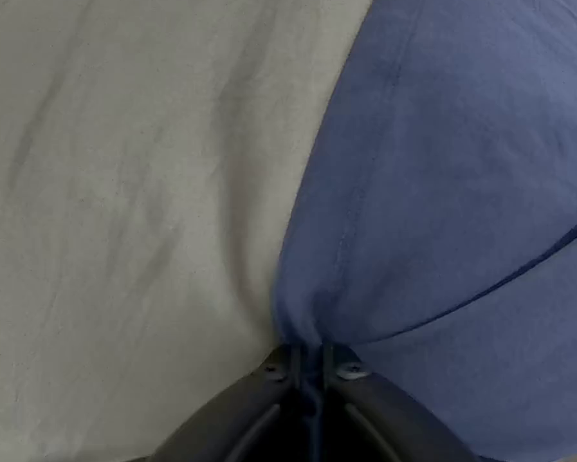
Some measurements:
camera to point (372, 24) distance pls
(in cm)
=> Approximately 11.9 cm
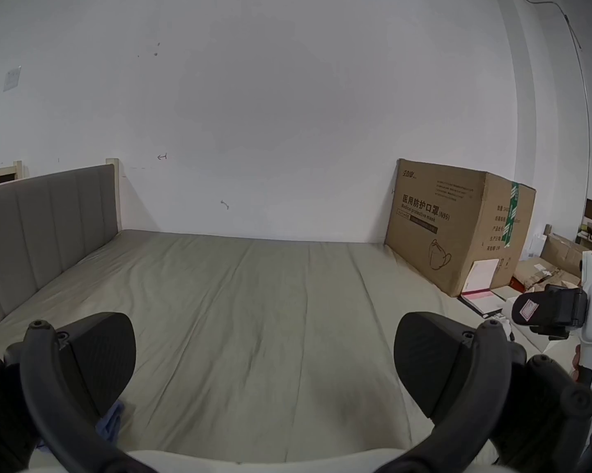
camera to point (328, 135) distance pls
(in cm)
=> Approximately 108.0 cm
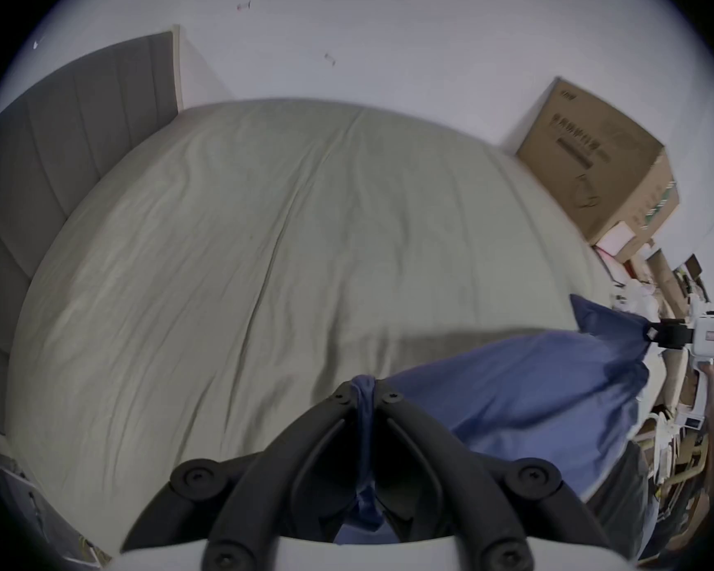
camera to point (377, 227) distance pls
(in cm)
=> Approximately 31.1 cm
